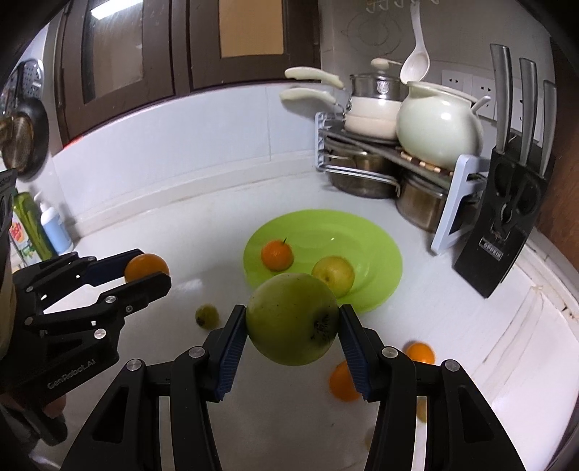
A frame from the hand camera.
Please report the distance between the lens and the spot at x=301, y=83. I need it in millimeters. 455 millimeters
Estimate depth: the spot at x=253, y=375. I need it in millimeters. 192 millimeters
What's the z-distance of the spot at x=464, y=228 from the camera (millimeters)? 323 millimeters
